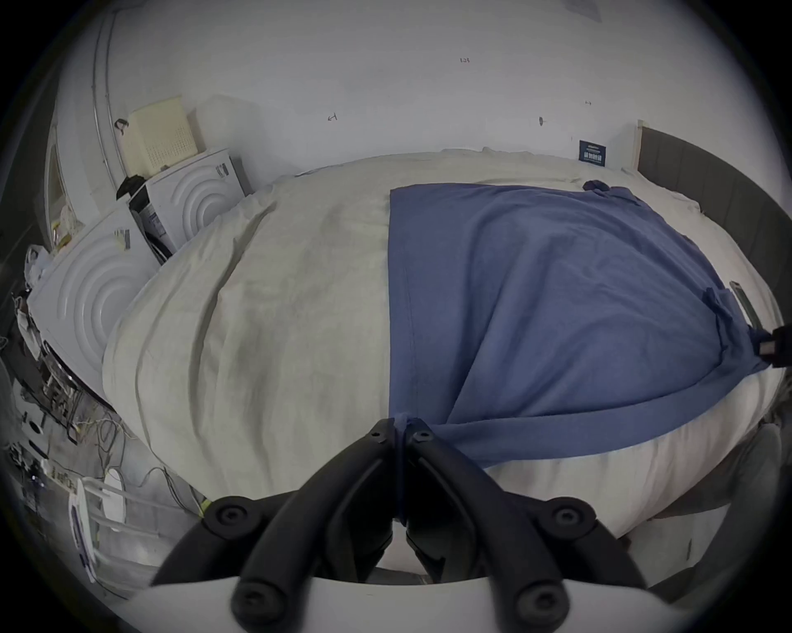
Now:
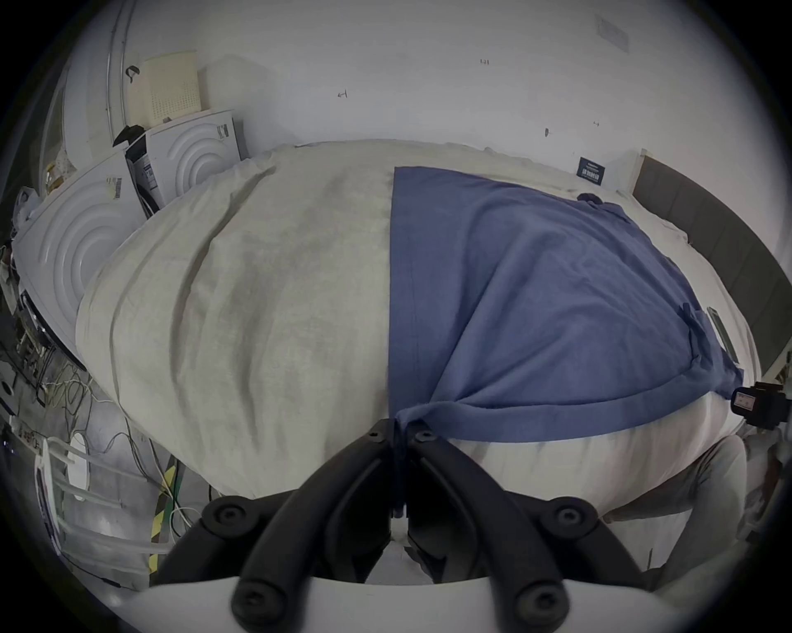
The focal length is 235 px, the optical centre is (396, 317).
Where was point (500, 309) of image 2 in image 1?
[506, 341]
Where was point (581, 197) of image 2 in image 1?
[586, 186]
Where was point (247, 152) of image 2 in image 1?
[250, 186]
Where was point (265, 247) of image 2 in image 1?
[267, 296]
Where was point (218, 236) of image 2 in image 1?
[224, 286]
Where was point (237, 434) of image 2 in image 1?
[256, 485]
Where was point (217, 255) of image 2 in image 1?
[224, 308]
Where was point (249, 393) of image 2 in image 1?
[264, 448]
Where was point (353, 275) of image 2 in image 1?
[353, 321]
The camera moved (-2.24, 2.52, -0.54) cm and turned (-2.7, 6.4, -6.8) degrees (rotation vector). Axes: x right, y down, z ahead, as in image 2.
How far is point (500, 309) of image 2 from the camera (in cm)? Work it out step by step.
Same point in image 1: (506, 341)
Lens distortion: too large to triangulate
Depth ~ 17.8 cm
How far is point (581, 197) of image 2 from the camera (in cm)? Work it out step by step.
Same point in image 1: (586, 186)
Lens distortion: too large to triangulate
Depth ~ 41.0 cm
